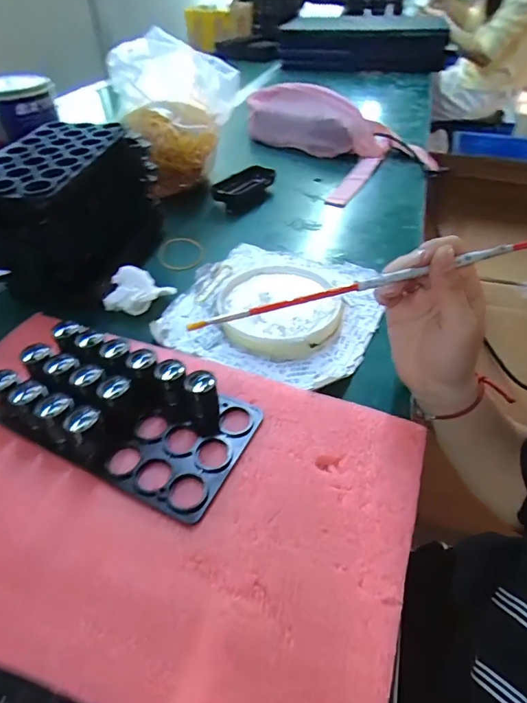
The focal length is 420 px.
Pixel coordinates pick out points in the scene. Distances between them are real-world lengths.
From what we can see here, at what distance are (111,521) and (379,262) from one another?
0.383 metres

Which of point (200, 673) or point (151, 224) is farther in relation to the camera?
point (151, 224)

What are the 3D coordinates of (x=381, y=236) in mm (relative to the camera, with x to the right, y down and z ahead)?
(147, -144, 524)

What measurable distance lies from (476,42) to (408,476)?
1.845 m

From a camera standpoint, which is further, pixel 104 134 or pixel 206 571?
pixel 104 134

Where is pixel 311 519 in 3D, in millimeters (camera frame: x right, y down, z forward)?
(30, 105, 264)

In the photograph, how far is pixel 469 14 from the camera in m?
1.697

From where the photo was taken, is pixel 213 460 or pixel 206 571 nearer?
pixel 206 571

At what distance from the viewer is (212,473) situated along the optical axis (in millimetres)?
288

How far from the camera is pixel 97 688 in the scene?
8.04 inches

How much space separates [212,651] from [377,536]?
0.111 meters

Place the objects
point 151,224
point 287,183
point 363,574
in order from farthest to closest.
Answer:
point 287,183 > point 151,224 > point 363,574

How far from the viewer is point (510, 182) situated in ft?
2.634

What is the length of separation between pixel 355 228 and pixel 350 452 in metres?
0.346

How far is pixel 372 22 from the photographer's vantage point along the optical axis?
3.878 feet

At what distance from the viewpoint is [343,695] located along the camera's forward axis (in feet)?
0.665

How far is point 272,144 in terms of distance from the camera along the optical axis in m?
0.793

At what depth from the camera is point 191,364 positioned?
0.374 metres

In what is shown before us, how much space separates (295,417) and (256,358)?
0.079 m

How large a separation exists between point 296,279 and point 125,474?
26.0 centimetres

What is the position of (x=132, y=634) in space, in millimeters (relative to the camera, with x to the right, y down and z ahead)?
(-69, 148, 221)

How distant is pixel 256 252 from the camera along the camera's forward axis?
506 millimetres

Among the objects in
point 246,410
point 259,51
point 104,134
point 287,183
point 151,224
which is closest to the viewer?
point 246,410
